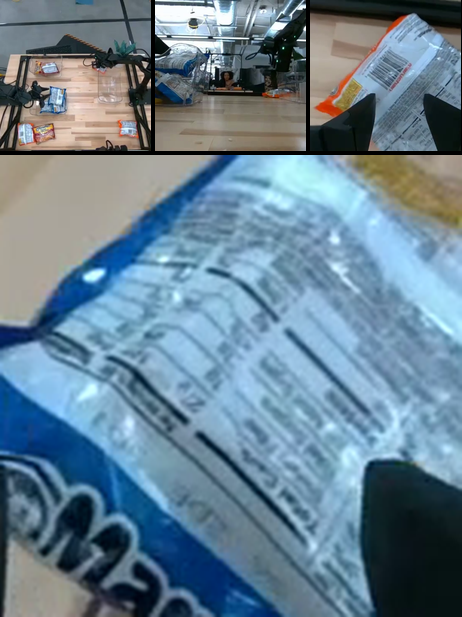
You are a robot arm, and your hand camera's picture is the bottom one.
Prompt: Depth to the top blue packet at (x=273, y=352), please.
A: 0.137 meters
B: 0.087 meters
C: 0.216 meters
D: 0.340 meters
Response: A

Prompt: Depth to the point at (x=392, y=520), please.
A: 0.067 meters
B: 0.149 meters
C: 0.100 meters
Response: C

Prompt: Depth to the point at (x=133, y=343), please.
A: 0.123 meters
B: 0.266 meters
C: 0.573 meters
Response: A

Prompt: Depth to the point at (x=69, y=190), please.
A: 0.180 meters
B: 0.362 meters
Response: B

